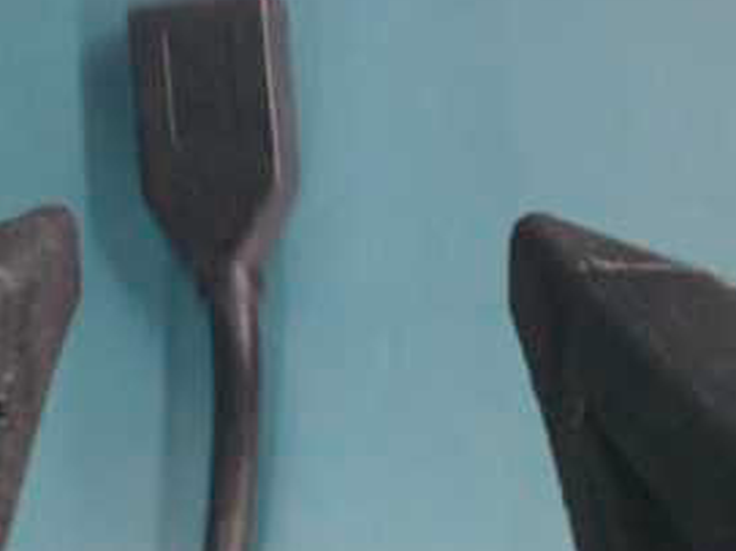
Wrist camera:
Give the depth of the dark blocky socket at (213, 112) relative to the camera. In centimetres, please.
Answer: It's roughly 20.3cm from the lens.
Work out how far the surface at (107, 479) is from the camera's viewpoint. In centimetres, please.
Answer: The depth is 21.4cm.
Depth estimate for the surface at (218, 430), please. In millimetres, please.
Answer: 210mm.
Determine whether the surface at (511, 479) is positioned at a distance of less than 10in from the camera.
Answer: yes
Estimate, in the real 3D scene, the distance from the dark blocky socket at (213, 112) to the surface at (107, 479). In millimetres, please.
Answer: About 48mm apart.
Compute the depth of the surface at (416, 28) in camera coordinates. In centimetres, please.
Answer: Its depth is about 21.5cm.
